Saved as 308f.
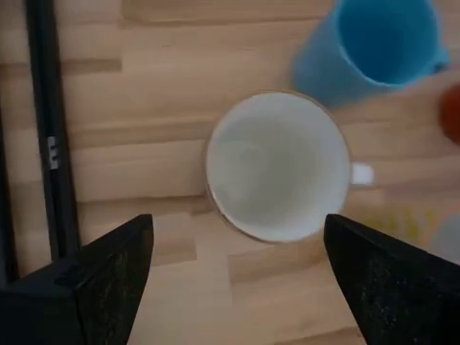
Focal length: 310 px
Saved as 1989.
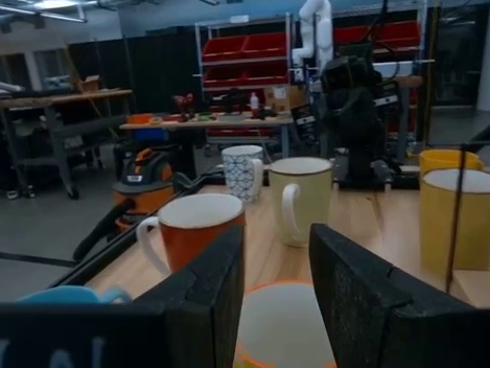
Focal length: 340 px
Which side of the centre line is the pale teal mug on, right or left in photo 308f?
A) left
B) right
B) right
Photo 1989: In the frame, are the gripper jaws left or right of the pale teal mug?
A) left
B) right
B) right
